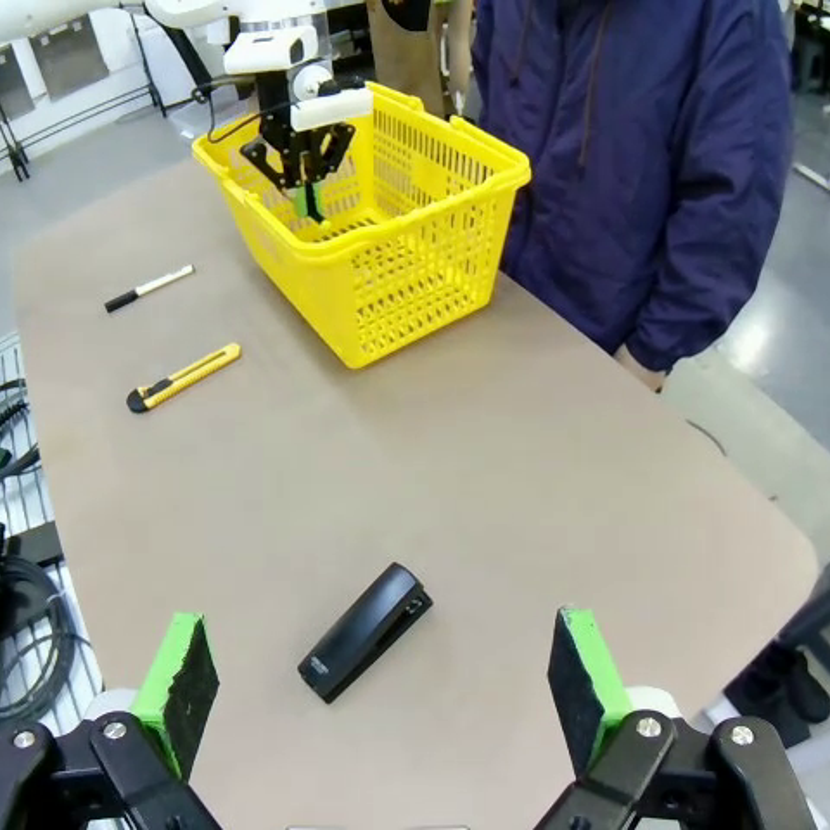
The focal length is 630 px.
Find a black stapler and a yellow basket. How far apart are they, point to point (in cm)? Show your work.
Black stapler: pixel (395, 600), depth ≈ 45.3 cm
Yellow basket: pixel (402, 260), depth ≈ 57.1 cm
Difference across the image ≈ 28.4 cm
Depth difference = 57.1 - 45.3 = 11.8 cm
Straight-line distance = √(difference across the image² + depth difference²) = √(28.4² + 11.8²) = 30.8 cm
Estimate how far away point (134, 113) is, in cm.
370.0
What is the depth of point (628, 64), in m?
0.565
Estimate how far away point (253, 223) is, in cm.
64.8
